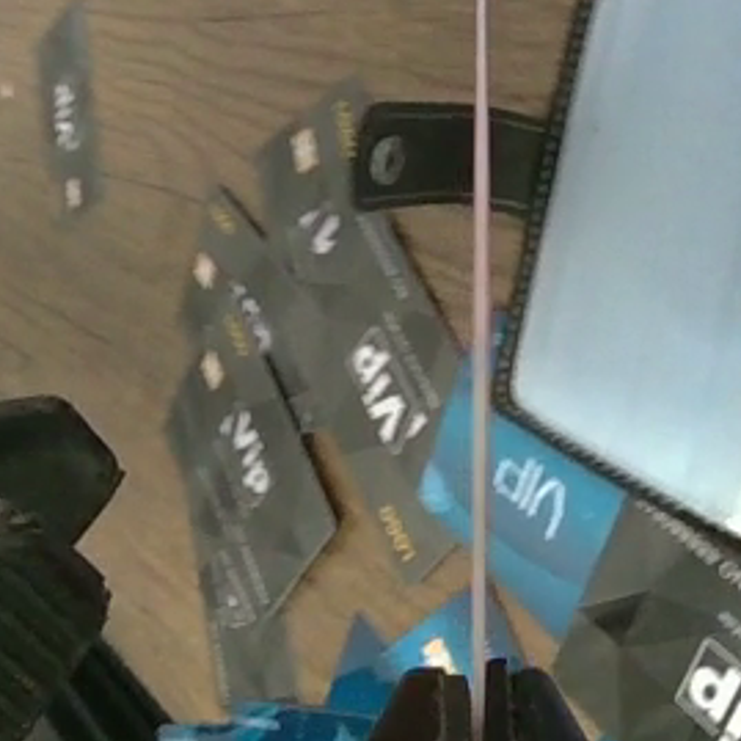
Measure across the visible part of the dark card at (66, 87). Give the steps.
True span ≈ 8.2 cm
Edges: (62, 15), (75, 213)
Span in pixels = sqrt((75 - 62)^2 + (213 - 15)^2) = 198 px
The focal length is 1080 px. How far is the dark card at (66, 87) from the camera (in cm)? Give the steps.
Distance = focal length * true span / span in pixels = 1080 * 8.2 / 198 = 44.7 cm
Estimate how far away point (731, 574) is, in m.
0.19
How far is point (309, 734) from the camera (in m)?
0.31
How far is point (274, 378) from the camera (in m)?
0.32
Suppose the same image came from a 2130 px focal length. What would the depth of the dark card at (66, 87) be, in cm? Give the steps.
Distance = focal length * true span / span in pixels = 2130 * 8.2 / 198 = 88.2 cm
